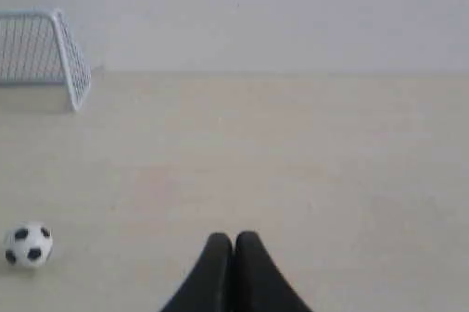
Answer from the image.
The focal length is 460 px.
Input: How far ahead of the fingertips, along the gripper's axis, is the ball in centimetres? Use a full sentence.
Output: The fingertips would draw even with the ball after a forward move of 19 centimetres.
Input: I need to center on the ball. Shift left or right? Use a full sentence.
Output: From the hand's current position, the ball is to the left.
